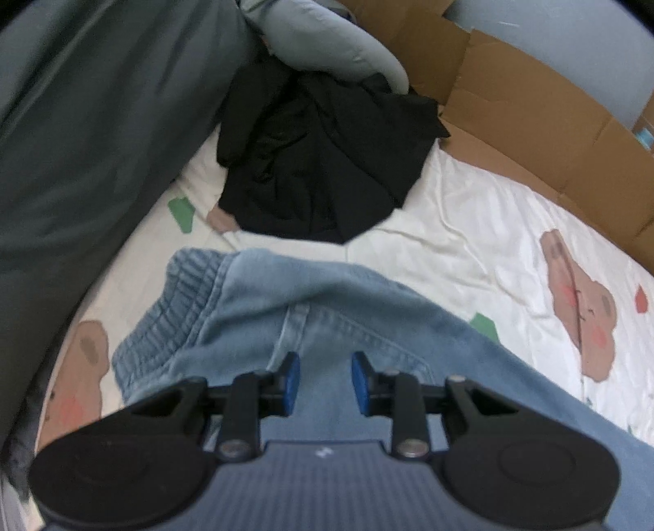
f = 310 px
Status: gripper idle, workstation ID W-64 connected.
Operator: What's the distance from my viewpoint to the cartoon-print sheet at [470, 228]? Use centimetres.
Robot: 34.7
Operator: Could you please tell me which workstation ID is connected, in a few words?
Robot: Workstation W-64
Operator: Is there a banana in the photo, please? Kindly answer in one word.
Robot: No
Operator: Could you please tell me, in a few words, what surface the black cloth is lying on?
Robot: A white sheet with bear prints
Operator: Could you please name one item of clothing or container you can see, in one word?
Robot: Jeans
